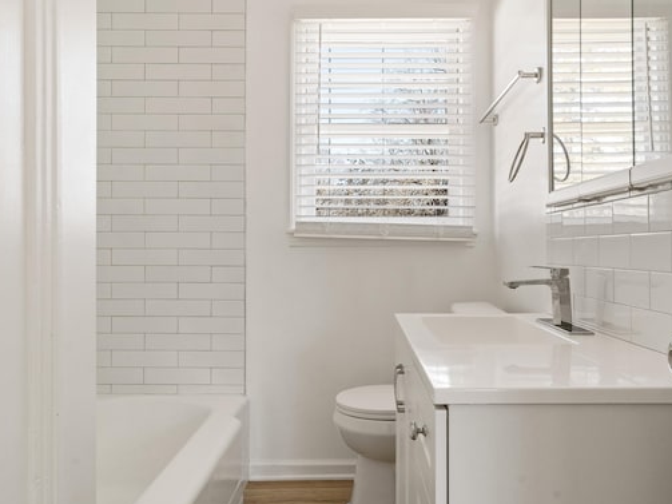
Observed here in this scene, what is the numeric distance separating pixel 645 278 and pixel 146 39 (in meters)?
2.45

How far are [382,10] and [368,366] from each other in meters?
1.66

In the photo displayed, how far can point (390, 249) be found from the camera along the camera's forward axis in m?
2.75

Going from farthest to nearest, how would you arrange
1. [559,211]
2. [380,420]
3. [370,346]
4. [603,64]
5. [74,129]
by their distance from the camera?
1. [370,346]
2. [380,420]
3. [559,211]
4. [603,64]
5. [74,129]

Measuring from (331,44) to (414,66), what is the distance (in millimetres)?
402

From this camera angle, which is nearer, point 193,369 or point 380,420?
point 380,420

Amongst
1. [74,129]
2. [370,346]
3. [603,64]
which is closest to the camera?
[74,129]

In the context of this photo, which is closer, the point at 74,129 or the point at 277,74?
the point at 74,129

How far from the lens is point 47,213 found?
2.53 feet

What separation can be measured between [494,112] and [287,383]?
1.56 meters

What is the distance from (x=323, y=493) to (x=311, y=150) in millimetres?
1543

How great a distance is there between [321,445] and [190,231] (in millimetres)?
1170

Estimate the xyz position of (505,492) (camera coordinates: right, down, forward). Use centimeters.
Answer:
(25, 35, 86)

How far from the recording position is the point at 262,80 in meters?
2.79

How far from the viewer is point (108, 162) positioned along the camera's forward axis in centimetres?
281

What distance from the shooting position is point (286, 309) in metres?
2.77

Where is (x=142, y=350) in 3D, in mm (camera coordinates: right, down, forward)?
(-908, 465, 2833)

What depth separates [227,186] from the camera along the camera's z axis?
9.18ft

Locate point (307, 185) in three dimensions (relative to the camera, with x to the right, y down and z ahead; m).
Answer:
(-0.13, -0.31, 2.78)

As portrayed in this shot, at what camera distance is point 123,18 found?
2.82 meters

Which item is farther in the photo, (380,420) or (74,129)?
(380,420)

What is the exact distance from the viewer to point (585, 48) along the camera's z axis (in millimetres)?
1525

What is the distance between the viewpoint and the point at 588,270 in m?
1.55
